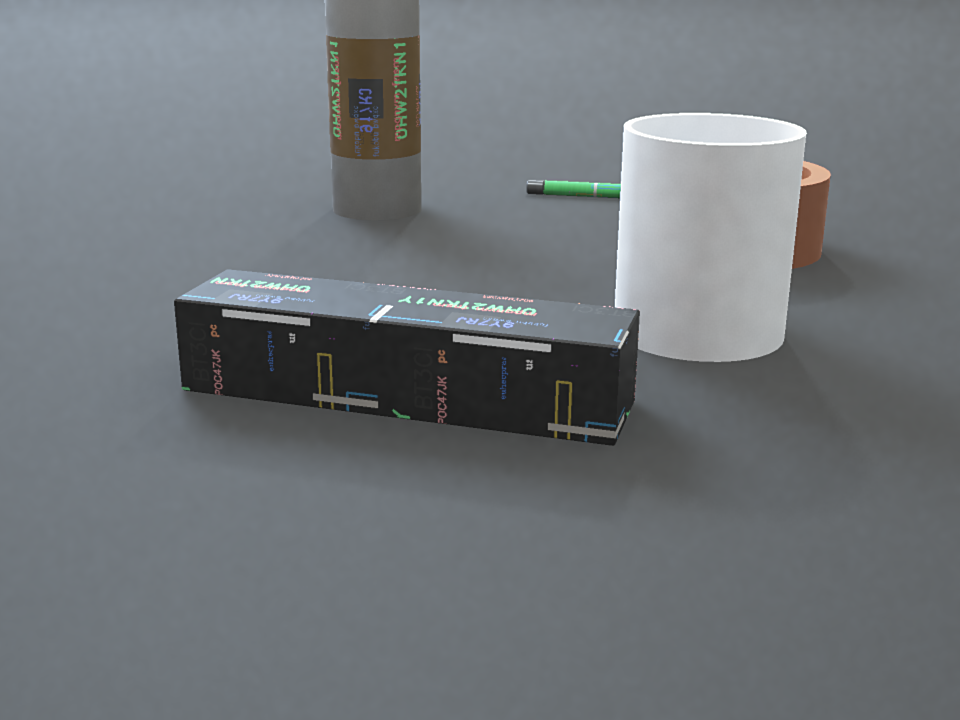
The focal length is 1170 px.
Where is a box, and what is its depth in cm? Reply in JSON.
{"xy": [412, 353], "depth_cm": 45.7}
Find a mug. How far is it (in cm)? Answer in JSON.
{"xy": [708, 233], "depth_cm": 51.0}
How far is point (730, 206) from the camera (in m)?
0.51
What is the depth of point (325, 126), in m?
1.09
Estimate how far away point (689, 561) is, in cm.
36.8
